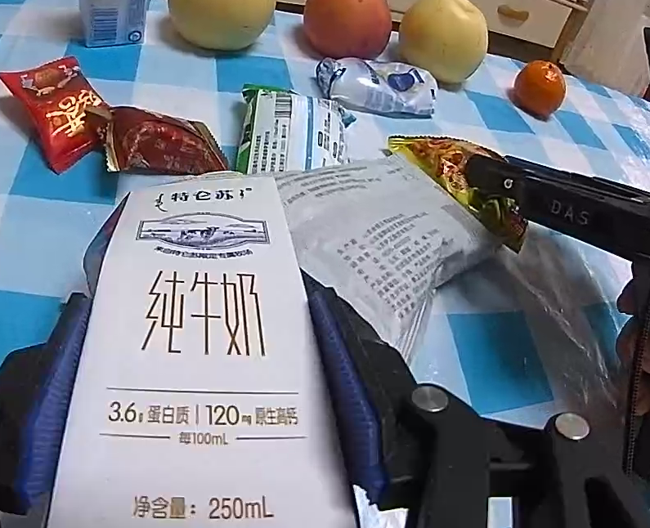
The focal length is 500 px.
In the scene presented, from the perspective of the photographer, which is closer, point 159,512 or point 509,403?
point 159,512

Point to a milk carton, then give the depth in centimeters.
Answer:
(202,361), 10.0 centimeters

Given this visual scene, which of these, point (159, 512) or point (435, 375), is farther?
point (435, 375)

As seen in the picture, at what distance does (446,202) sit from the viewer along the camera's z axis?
9.85 inches

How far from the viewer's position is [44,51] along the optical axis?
0.290 meters

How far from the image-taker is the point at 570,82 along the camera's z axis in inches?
20.94

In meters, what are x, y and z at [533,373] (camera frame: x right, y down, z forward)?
(0.114, 0.062, 0.250)

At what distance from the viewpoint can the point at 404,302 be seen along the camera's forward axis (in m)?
0.199

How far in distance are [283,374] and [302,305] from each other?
0.022 meters

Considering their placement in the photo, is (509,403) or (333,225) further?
(509,403)

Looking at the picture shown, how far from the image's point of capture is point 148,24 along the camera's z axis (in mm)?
347

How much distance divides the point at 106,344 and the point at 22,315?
0.375 ft

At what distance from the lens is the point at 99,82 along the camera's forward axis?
0.941 ft

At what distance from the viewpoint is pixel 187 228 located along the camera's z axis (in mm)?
134

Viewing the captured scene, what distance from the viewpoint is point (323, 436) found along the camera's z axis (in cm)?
9.2

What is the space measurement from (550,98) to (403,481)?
1.447ft

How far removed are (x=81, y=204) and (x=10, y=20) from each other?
0.717 feet

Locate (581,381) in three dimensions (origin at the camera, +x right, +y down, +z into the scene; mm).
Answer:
(151, 72, 258)
